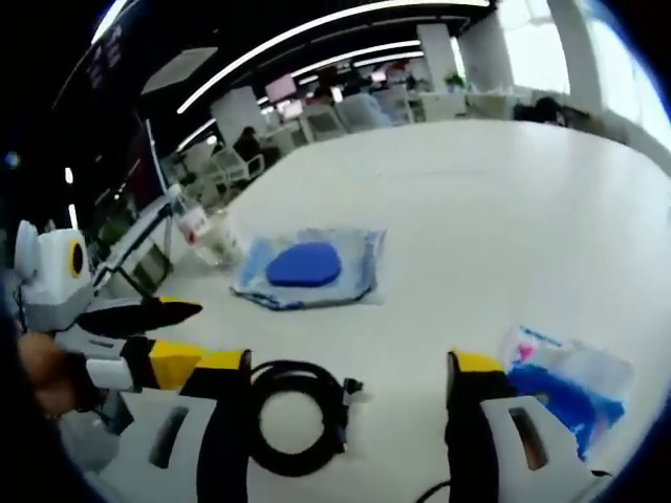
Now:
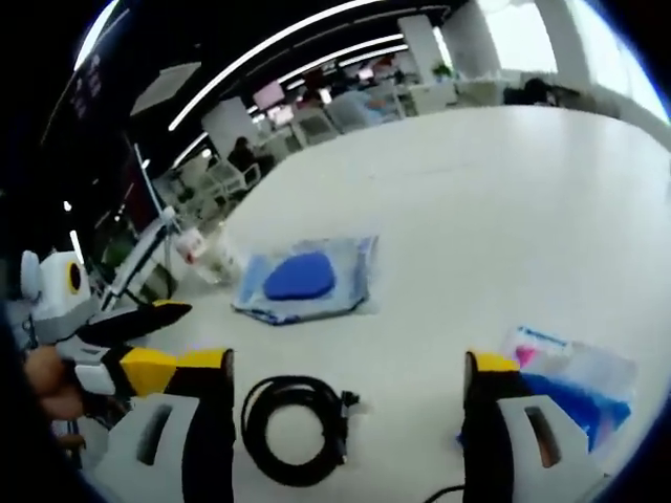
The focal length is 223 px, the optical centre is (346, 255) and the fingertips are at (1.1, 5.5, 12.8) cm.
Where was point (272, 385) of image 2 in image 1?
[271, 369]
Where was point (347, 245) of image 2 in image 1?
[354, 236]
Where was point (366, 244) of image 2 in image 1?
[373, 236]
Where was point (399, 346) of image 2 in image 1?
[403, 337]
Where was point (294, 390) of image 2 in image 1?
[294, 376]
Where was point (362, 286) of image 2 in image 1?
[370, 276]
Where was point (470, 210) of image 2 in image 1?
[475, 215]
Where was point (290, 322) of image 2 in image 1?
[293, 308]
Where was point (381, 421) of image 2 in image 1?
[382, 411]
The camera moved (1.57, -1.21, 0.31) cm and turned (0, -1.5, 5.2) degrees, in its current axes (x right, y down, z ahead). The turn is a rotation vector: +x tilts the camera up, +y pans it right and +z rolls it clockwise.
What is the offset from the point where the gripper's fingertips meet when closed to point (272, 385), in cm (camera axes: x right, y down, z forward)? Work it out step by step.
Same point in image 1: (271, 369)
Lens distortion: too large to triangulate
Depth ≈ 18.5 cm
Right of the camera ≈ -7.4 cm
Down from the camera ≈ 12.9 cm
From the fingertips = (right, down, depth) - fingertips = (-7.4, 12.9, 18.5) - (1.1, 5.5, 12.8) = (-8.5, 7.4, 5.7) cm
If I closed now, would that point be between the fingertips? no
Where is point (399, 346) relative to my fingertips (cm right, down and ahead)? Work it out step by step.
Same point in image 1: (403, 337)
Lens distortion: small
With the camera's turn undone = (403, 337) rotated by (0, 1.5, -5.2) degrees = (417, 332)
Disparity in x = 417 - 399 = 18 px
Pixels from centre = 417 - 346 = 71 px
Depth = (focal length · move right - pixels from centre · move ahead) / disparity = (223 · 1.57 - 71 · 0.31) / 18 = (350.11 - 22.01) / 18 = 328.1 / 18 = 18.2 cm
Right of the camera ≈ 4.8 cm
Down from the camera ≈ 8.1 cm
From the fingertips = (right, down, depth) - fingertips = (4.8, 8.1, 18.2) - (1.1, 5.5, 12.8) = (3.7, 2.6, 5.4) cm
If I closed now, would that point be between the fingertips? no
